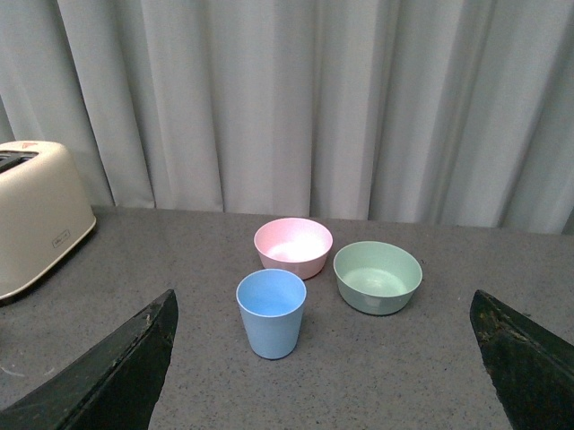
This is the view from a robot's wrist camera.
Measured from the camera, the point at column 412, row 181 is 66.1 cm away.
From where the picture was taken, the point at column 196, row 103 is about 58.1 cm away.
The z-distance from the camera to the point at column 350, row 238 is 63.1 cm.
